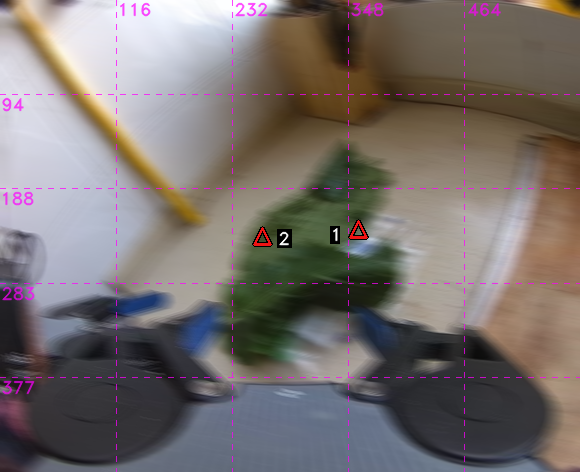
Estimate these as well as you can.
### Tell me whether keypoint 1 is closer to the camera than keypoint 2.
Yep.

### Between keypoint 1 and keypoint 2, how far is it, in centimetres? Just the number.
11.9

